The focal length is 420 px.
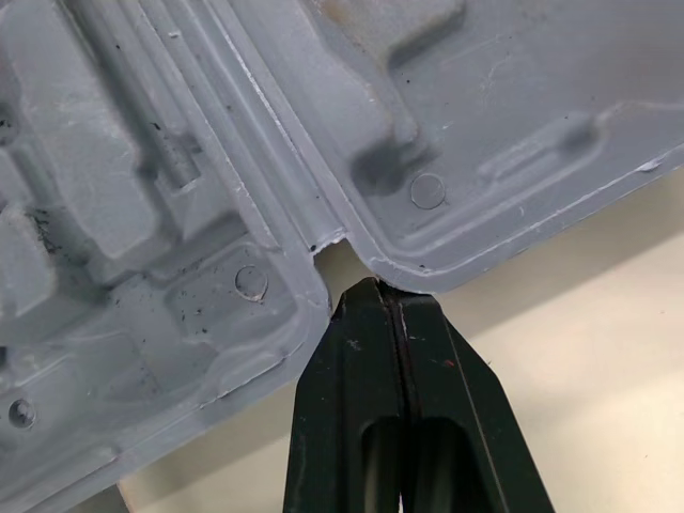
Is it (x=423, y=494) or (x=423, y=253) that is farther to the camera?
(x=423, y=253)

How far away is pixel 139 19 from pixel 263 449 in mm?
110

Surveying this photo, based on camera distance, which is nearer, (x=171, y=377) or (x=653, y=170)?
(x=653, y=170)

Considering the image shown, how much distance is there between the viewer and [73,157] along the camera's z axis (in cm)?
9.6

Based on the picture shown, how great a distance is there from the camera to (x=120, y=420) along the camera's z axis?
0.101 m

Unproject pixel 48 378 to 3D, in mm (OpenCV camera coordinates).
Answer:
(-79, 33, 110)

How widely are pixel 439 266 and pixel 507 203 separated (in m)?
0.021

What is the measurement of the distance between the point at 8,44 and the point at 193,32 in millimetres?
48

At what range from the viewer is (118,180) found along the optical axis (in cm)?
9.5

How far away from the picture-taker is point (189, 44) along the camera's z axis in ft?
0.299

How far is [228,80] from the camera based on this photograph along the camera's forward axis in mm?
91

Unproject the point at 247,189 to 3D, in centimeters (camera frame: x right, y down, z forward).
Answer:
(-2.1, -1.4, 8.9)

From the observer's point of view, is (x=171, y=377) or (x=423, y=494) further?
(x=171, y=377)

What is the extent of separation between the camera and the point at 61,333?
107 mm

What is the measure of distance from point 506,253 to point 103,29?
0.342 ft

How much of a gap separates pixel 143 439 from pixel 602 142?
0.119 m

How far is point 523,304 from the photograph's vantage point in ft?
0.353

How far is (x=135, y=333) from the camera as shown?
107 mm

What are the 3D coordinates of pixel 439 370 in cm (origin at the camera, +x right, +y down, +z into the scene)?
(1.5, 1.8, 6.4)

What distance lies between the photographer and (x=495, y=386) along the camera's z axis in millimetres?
63

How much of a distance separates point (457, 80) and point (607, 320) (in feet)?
0.237
